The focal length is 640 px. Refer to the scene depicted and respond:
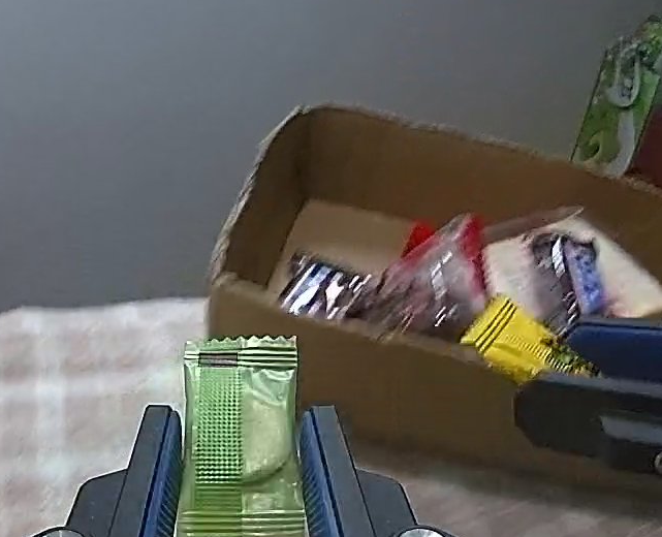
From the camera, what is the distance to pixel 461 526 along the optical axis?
0.23 m

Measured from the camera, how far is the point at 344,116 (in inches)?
13.48

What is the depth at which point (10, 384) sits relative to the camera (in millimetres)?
235

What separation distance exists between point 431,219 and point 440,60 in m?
0.48

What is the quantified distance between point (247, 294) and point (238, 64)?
0.51 metres

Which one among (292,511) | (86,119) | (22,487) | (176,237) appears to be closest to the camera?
(292,511)

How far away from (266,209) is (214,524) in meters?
0.20

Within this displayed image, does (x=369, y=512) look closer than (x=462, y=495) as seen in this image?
Yes

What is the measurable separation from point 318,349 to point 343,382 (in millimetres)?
19

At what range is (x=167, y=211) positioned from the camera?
74.0 centimetres

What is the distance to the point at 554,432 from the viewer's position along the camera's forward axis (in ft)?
0.43

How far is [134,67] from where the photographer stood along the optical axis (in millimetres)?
617

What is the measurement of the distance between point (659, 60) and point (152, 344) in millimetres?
879

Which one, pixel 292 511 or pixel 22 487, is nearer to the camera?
pixel 292 511

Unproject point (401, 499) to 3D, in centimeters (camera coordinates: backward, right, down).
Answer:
(-9.5, 1.2, 3.6)

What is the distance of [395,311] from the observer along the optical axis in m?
0.23

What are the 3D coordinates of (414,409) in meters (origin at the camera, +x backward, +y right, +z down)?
(-0.230, 0.031, 0.052)

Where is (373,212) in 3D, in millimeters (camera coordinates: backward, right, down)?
(-369, 25, -33)

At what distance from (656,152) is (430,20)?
40.9 centimetres

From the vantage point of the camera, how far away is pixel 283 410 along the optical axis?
125mm

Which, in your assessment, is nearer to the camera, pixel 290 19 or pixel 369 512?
pixel 369 512

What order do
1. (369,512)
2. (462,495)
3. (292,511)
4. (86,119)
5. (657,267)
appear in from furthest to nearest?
(86,119), (657,267), (462,495), (292,511), (369,512)

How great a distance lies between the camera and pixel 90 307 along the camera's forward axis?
77.3cm
